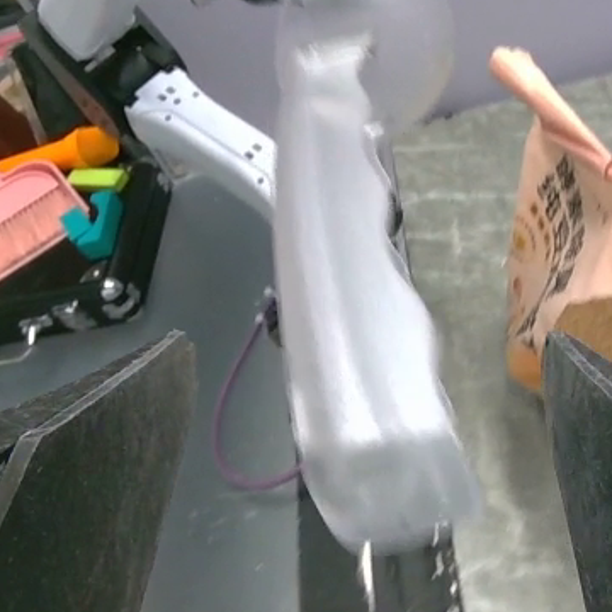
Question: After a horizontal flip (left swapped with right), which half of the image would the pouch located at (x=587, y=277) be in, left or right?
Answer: Left.

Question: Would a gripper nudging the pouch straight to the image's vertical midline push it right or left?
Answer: Left.

